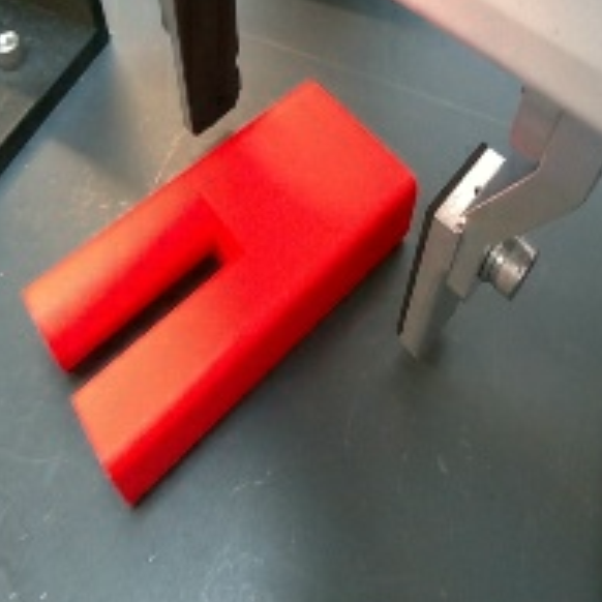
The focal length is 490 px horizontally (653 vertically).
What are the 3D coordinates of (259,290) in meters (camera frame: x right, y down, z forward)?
(-0.011, -0.002, 0.122)

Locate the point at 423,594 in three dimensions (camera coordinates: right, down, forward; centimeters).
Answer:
(2.8, 5.0, 11.1)

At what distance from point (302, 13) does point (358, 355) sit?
12.8 cm

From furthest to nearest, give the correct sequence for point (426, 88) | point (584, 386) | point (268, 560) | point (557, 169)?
point (426, 88) → point (584, 386) → point (268, 560) → point (557, 169)

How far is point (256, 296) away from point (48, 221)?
0.08 meters

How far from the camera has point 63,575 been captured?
0.364ft

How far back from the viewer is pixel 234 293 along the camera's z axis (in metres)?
0.12

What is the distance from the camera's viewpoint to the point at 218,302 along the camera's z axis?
120mm

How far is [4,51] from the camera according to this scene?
0.18m

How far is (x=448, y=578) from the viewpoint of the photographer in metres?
0.11

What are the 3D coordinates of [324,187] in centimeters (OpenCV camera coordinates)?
(0.6, -2.4, 13.7)

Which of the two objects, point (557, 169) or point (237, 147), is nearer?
point (557, 169)

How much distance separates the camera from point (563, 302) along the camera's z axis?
0.477 ft

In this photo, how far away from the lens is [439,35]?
0.666 feet

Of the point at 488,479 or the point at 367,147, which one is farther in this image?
the point at 367,147

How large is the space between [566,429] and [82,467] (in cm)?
12.6

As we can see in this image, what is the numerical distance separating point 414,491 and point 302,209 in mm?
62

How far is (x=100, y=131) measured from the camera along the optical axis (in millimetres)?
176

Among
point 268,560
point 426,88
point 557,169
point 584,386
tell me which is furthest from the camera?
point 426,88

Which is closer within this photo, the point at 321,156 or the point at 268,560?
the point at 268,560

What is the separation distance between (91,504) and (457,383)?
0.10 m

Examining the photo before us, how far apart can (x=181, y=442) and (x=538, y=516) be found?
0.09 metres

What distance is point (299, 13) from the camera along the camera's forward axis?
0.686 ft
